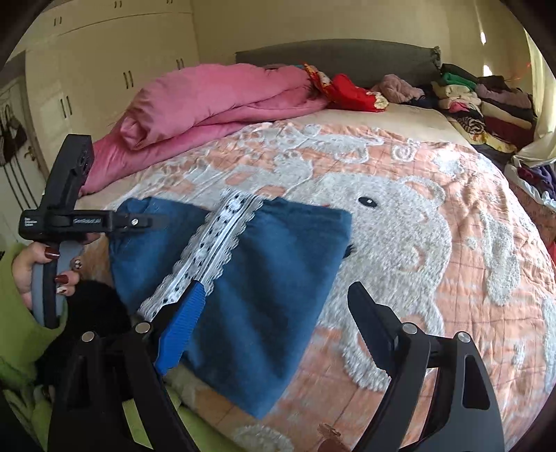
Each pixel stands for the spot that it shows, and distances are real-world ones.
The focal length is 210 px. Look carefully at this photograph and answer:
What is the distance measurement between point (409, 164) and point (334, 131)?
261 millimetres

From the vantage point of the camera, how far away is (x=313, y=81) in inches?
40.24

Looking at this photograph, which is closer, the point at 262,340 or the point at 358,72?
the point at 262,340

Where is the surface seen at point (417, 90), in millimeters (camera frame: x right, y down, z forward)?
(1092, -1064, 1116)

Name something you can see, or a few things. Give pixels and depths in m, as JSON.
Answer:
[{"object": "pink duvet", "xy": [215, 104], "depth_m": 0.580}]

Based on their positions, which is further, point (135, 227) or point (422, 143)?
point (422, 143)

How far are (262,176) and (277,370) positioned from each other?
32.7 centimetres

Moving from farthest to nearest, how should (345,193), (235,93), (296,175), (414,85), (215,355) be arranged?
1. (414,85)
2. (235,93)
3. (296,175)
4. (345,193)
5. (215,355)

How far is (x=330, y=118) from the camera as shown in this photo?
78.1cm

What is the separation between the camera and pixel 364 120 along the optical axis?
0.741m

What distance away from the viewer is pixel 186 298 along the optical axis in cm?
9.4

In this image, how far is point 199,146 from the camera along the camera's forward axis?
0.687 metres

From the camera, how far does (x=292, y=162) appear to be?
426 millimetres

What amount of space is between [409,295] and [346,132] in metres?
0.526

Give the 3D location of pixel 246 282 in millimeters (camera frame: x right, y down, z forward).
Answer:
(-29, 54, 208)

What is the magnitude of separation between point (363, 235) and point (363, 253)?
31mm

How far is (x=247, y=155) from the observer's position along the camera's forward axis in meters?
0.460

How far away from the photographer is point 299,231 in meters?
0.239
